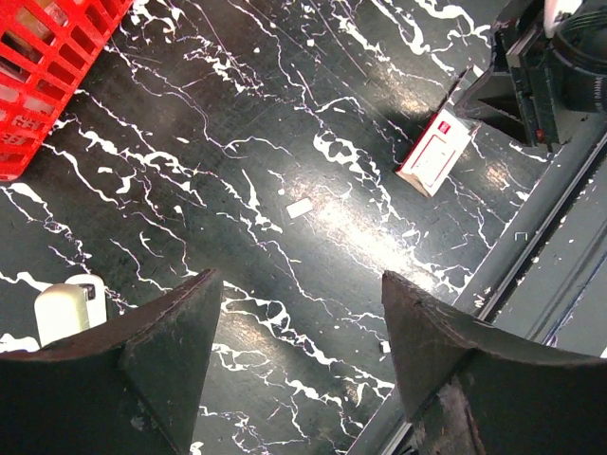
Question: Give me the depth of the point at (365,161).
Answer: 34.0 centimetres

Question: Distance of the point at (233,293) from the lens?
Answer: 32.6 centimetres

Question: the point at (408,385) further from lens than the point at (575,214)
Answer yes or no.
Answer: no

